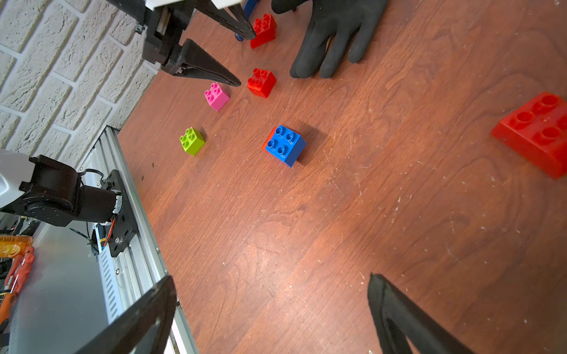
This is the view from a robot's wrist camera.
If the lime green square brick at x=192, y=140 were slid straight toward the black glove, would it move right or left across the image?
right
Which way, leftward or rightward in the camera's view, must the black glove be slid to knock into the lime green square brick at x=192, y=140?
leftward
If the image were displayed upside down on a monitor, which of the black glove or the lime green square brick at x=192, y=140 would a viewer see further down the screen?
the black glove
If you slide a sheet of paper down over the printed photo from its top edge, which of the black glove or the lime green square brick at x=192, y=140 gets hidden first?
the black glove
